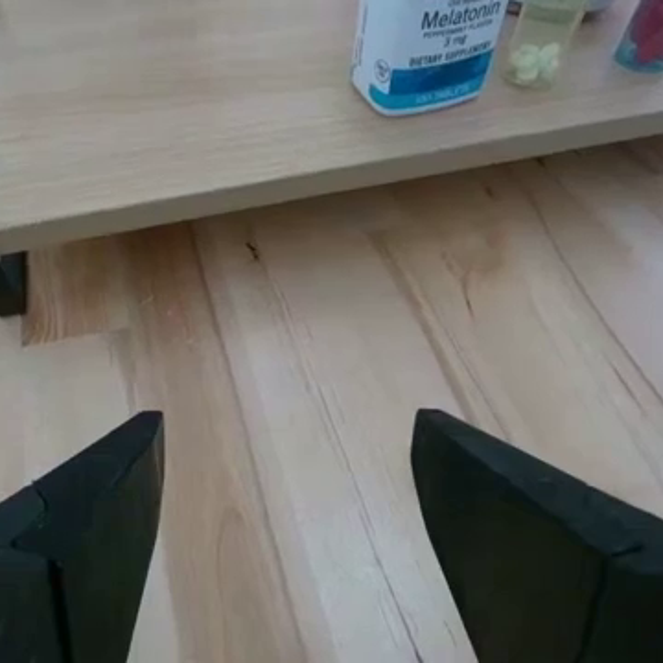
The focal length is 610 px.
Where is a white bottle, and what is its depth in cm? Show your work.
Location: (426, 39)
Opposite edges: (354, 58), (490, 58)
Size in the image = 490 − 354 = 136 px
Real size ≈ 5.2 cm
Distance = focal length × real size / size in the image = 610 × 5.2 / 136 = 23.3 cm
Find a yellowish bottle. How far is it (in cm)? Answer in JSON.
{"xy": [549, 45], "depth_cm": 24.5}
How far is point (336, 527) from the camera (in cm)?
19.3
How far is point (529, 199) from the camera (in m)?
0.283
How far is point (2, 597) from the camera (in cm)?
5.1
